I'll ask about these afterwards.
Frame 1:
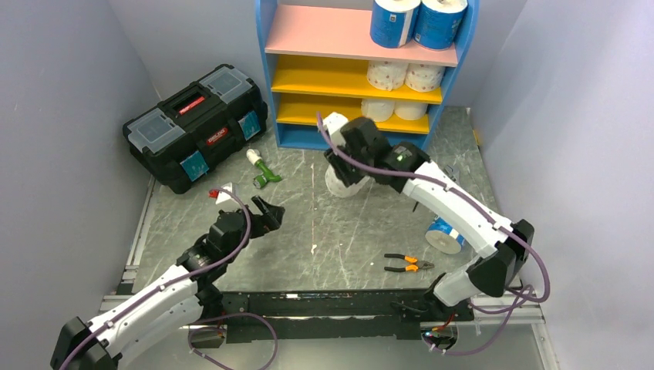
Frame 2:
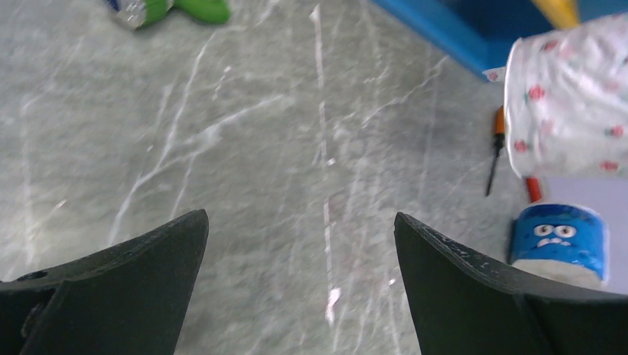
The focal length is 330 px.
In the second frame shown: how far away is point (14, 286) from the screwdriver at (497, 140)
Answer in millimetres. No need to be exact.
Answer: 619 mm
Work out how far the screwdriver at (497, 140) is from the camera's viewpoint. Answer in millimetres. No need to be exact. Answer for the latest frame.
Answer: 553 mm
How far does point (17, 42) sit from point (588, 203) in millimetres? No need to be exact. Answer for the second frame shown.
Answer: 852 mm
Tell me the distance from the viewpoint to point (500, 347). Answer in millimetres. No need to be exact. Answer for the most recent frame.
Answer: 67 mm
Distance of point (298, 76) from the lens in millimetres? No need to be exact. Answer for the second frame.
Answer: 322 mm
